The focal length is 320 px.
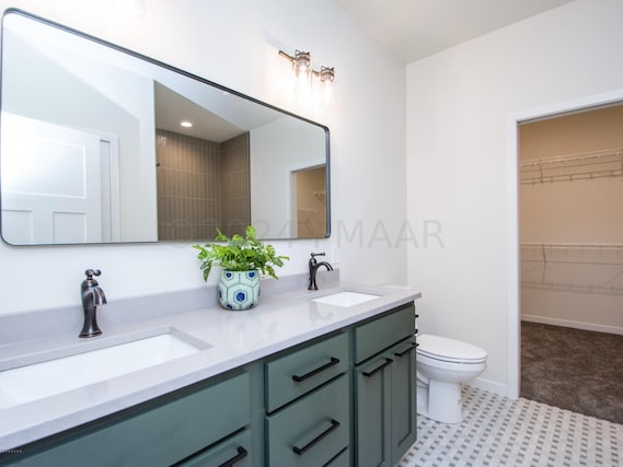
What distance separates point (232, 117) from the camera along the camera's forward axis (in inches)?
59.3

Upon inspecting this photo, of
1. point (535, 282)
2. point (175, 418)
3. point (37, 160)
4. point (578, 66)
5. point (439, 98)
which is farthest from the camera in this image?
point (535, 282)

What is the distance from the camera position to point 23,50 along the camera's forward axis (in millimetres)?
937

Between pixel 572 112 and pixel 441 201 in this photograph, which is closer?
pixel 572 112

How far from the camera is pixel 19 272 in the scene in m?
0.92

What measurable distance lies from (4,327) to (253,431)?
75 cm

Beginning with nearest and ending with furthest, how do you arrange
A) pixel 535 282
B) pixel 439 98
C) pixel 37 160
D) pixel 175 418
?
1. pixel 175 418
2. pixel 37 160
3. pixel 439 98
4. pixel 535 282

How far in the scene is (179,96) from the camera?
1.31 m

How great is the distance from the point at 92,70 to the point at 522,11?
2553 millimetres

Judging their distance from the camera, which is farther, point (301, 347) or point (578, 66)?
point (578, 66)

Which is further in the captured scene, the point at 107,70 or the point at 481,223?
the point at 481,223

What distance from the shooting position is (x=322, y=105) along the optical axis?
195 centimetres

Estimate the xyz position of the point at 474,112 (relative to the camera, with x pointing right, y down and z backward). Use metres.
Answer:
(1.23, -0.92, -2.46)

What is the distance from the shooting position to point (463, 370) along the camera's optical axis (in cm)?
186

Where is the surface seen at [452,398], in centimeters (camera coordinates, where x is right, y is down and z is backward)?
(87, 102, -200)

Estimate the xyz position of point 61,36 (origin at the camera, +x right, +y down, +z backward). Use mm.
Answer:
(-793, -626, -1007)

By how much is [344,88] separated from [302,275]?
4.18 feet

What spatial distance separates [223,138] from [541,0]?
2.18m

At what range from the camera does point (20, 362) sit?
79 cm

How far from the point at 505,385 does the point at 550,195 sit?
252 centimetres

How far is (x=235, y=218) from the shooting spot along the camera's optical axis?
1527mm

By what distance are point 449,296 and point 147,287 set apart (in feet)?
7.35

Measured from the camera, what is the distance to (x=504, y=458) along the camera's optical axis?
5.48 ft
